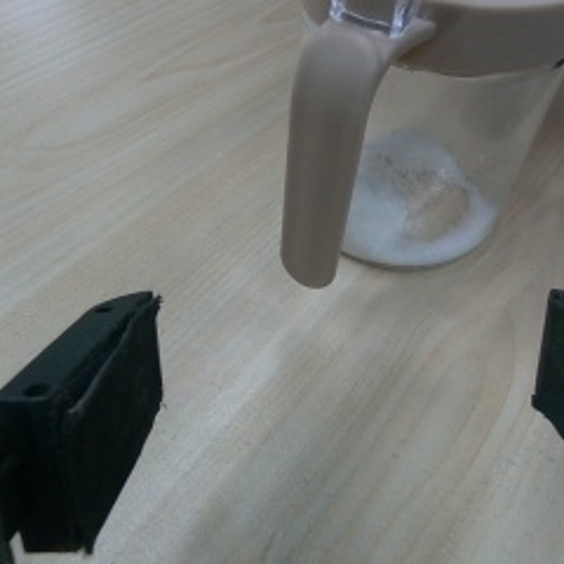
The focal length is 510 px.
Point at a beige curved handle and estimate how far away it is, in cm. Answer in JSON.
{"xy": [348, 52], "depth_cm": 10.3}
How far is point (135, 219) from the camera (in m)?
0.191
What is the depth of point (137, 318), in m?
0.087
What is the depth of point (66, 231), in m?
0.186
